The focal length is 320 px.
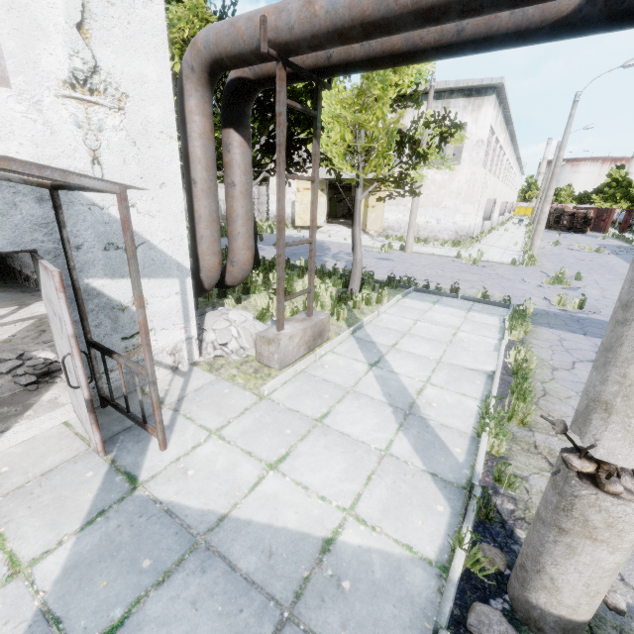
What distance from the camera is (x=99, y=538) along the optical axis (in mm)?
2900

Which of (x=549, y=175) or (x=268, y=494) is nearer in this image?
(x=268, y=494)

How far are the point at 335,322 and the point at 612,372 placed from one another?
636cm

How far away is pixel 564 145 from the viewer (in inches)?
724

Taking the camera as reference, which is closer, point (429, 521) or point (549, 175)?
point (429, 521)

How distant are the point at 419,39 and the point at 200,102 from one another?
352 cm

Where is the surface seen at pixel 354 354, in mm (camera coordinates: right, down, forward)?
(765, 765, 6527)

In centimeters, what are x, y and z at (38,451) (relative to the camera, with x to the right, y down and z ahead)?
(-335, 161, 381)

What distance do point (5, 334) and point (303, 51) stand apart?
25.0 feet

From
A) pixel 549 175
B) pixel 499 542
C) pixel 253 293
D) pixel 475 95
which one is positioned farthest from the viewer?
pixel 549 175

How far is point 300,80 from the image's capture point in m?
5.38

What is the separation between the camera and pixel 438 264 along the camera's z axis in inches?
642

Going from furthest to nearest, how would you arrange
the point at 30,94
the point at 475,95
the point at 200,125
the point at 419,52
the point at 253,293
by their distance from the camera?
1. the point at 475,95
2. the point at 253,293
3. the point at 200,125
4. the point at 419,52
5. the point at 30,94

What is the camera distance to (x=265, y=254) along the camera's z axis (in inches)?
660

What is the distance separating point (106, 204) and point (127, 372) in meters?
2.46

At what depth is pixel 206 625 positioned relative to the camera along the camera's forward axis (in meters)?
2.35

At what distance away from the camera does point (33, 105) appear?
3.35m

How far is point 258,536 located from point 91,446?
247 cm

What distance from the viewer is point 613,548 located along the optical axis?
1.97 m

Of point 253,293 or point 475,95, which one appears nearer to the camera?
point 253,293

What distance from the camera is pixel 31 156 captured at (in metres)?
3.42

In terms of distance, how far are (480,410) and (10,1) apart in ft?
24.1

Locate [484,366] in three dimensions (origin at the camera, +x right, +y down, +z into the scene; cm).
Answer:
(325, 95, 613)
